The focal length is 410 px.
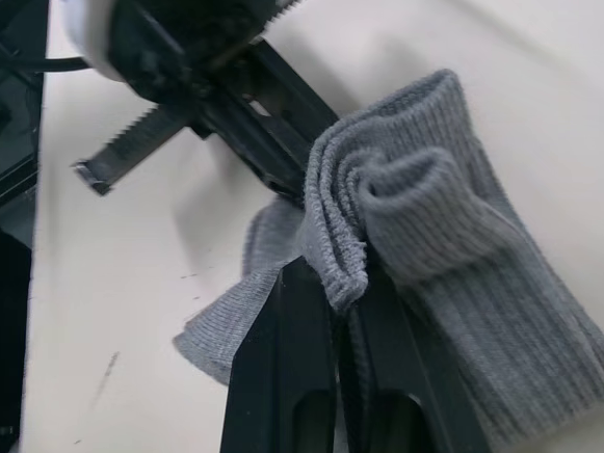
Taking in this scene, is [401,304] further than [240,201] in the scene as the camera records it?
No

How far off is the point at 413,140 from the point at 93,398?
0.180m

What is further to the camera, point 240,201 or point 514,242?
point 240,201

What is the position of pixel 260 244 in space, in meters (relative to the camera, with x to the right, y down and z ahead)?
(-0.014, 0.006, 0.135)

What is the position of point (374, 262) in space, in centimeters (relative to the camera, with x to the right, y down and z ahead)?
(1.4, 0.7, 7.7)

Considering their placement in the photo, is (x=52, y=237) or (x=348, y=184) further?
(x=52, y=237)

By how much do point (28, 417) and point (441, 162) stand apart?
22.1cm

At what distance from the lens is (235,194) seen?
0.665 feet

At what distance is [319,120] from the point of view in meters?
0.134

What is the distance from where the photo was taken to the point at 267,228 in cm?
13.7

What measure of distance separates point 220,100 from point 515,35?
14.4 cm

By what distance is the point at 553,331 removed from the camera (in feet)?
0.250

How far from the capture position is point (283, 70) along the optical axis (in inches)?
5.44

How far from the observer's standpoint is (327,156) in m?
0.083

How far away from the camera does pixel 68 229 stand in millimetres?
242

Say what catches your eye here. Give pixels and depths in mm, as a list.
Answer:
- rolled ribbed cuff (406, 227): 72 mm

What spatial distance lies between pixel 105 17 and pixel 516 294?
135 mm

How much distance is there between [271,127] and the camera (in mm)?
137
